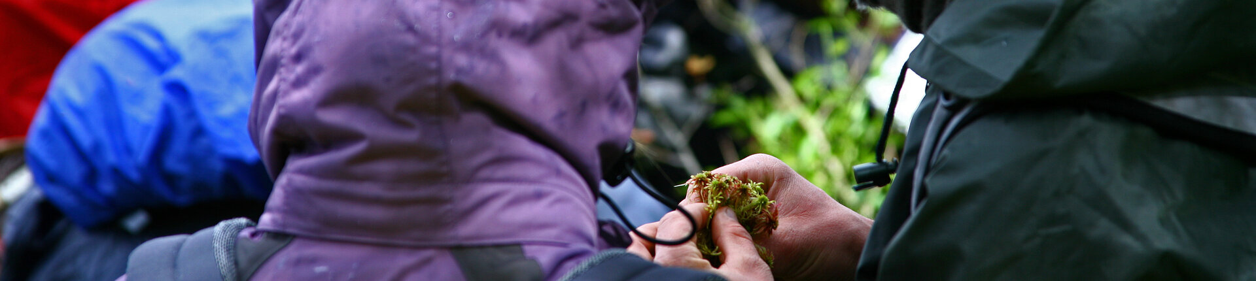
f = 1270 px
what is distance between the point at (575, 47) and the green moss clump @ (740, 204)
Answer:
I'd say 0.150 meters.
distance from camera to the green moss clump?
Answer:
Roughly 0.830 meters.
For the log: distance between the point at (553, 115) and the point at (447, 203)?
Answer:
Roughly 0.086 meters in a straight line.
